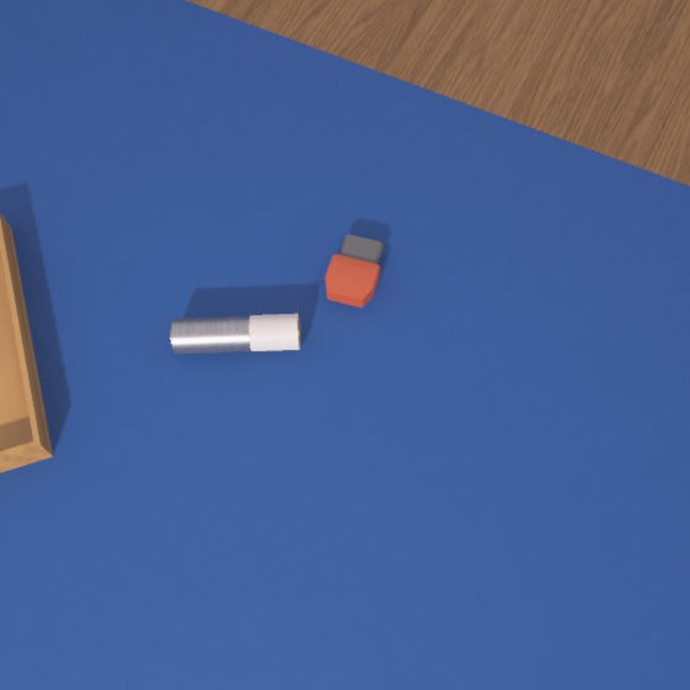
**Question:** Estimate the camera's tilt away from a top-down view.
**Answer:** Around 26°.

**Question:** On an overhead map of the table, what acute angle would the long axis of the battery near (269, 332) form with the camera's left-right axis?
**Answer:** Around 2°.

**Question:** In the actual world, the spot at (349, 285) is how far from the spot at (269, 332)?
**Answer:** Around 0.039 m.

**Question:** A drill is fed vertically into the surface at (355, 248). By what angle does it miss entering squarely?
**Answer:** Around 0°.

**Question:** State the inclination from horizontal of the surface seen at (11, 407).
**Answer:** Around 0°.

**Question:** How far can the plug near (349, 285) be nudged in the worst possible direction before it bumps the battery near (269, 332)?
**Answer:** Around 0.015 m.

